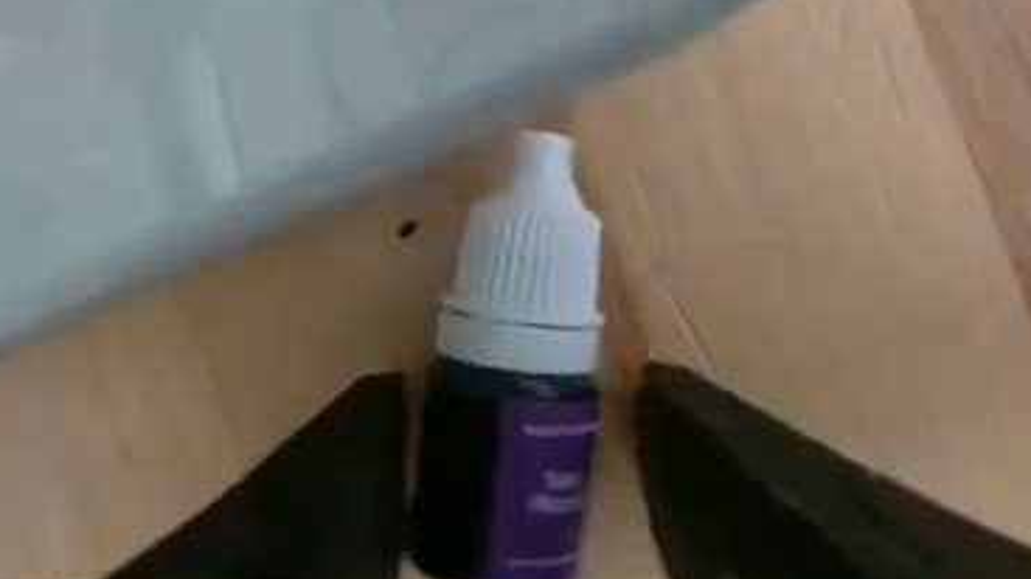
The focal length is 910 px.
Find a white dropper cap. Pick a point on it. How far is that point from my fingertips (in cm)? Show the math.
Where the fingertips would meet: pixel (516, 391), depth ≈ 11.0 cm
White dropper cap: pixel (521, 319), depth ≈ 9.7 cm
Ahead = object depth − fingertip depth = 9.7 − 11.0 = -1.3 cm
Right of the fingertips ≈ -0.1 cm
Down from the fingertips ≈ -1.0 cm
Total distance = √(ahead² + right² + down²) = √((-1.3)² + (-0.1)² + (-1.0)²) = 1.6 cm
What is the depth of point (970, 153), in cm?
10.5
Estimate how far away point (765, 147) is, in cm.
10.7
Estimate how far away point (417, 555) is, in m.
0.10
